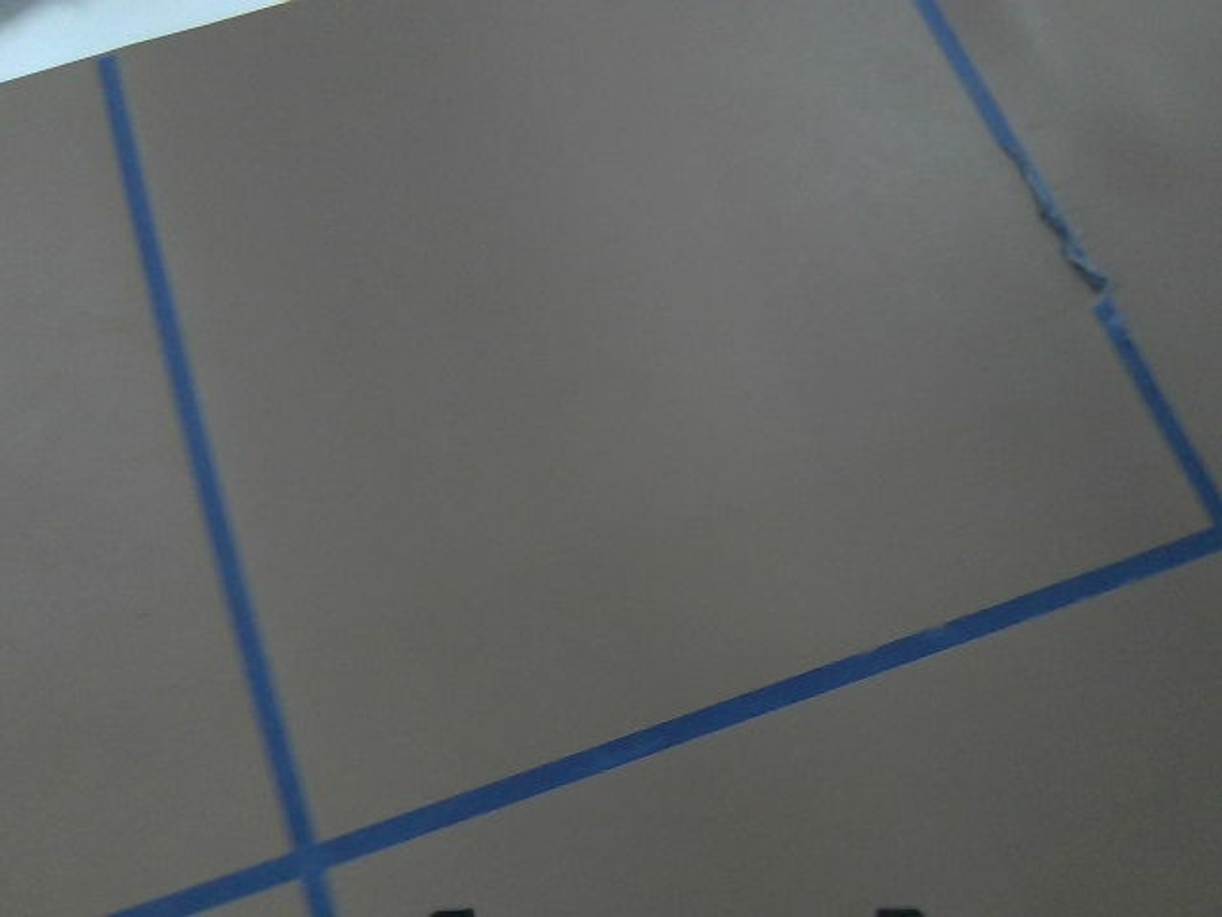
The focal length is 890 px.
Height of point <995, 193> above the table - 0.00 meters
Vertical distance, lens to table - 0.37 meters
